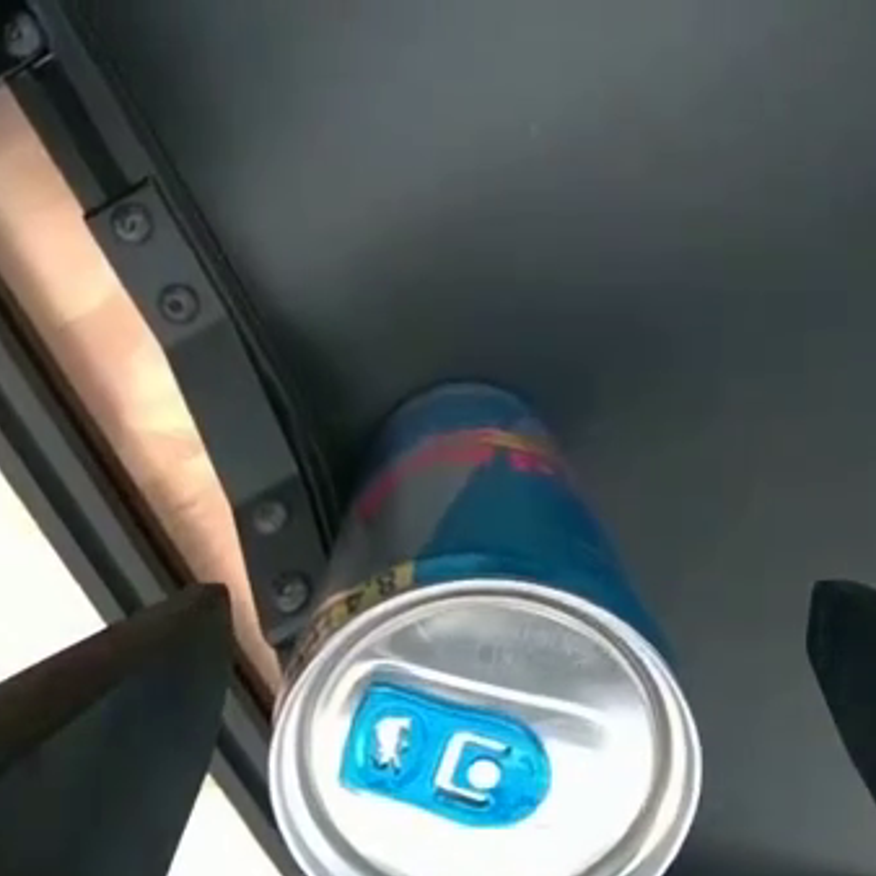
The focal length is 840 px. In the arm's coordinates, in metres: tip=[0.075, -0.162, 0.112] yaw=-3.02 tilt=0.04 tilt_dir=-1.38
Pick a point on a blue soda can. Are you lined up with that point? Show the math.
Blue soda can: at (472, 701)
Spot straight below the gripper: (517, 621)
Offset right in the image: about -0.007 m
Offset up in the image: about -0.004 m
Image right, in the arm's axes = (cos(yaw), sin(yaw)) = (cos(-3.02), sin(-3.02)) = (-0.993, -0.121)
Image up, in the arm's axes = (-sin(yaw), cos(yaw)) = (0.121, -0.993)
Move = offset right * image right + offset up * image up = -0.007 * (-0.993, -0.121) + (-0.004) * (0.121, -0.993) = (0.006, 0.005) m
New position = tip + move = (0.075, -0.162) + (0.006, 0.005) = (0.081, -0.157) m
Length of the move = sqrt(0.006^2 + 0.005^2) = 0.008 m
Lined up (within 0.02 m)? 0.008 < 0.02, so yes
